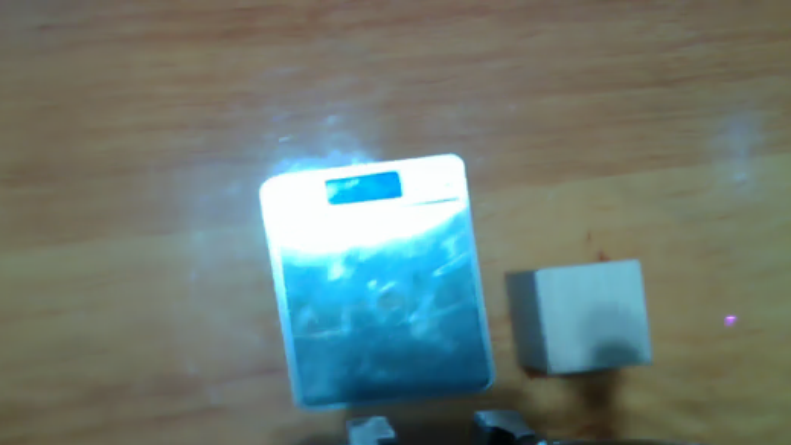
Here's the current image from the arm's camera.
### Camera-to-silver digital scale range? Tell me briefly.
About 360 mm.

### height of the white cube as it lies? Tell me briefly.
It's 50 mm tall.

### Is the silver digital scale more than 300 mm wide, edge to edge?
Nope.

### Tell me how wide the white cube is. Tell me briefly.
Looks like 61 mm.

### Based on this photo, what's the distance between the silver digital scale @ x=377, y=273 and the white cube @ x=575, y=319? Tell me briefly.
About 99 mm, straight-line.

